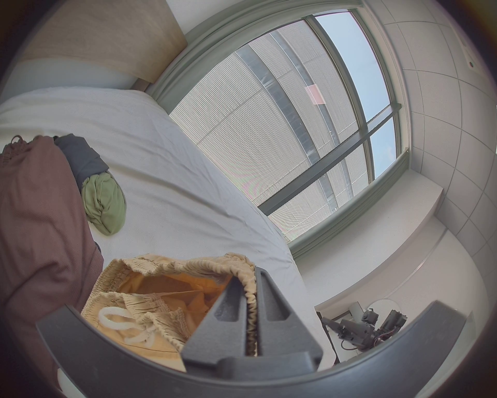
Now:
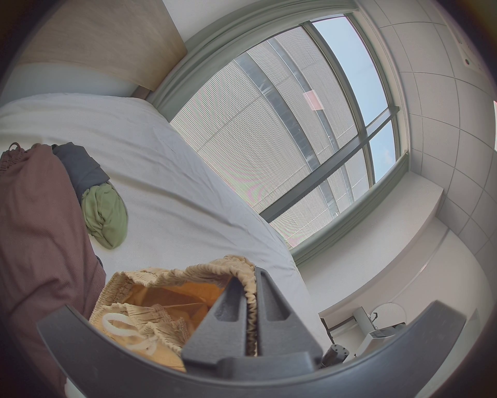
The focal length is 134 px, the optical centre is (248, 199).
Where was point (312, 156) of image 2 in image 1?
[313, 151]
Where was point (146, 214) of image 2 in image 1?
[144, 203]
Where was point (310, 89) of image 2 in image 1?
[312, 83]
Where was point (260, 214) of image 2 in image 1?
[258, 206]
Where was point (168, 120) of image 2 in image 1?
[167, 112]
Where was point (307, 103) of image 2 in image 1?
[309, 97]
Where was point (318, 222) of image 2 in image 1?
[316, 217]
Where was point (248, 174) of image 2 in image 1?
[247, 167]
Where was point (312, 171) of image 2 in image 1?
[312, 165]
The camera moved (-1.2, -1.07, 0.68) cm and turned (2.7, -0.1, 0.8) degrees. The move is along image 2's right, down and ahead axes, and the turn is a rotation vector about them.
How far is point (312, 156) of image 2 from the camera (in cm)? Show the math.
Same point in image 1: (313, 151)
Lens distortion: too large to triangulate
Depth by eye ≈ 137.4 cm
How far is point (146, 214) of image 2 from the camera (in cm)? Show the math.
Same point in image 1: (144, 203)
Lens distortion: too large to triangulate
Depth by eye ≈ 29.9 cm
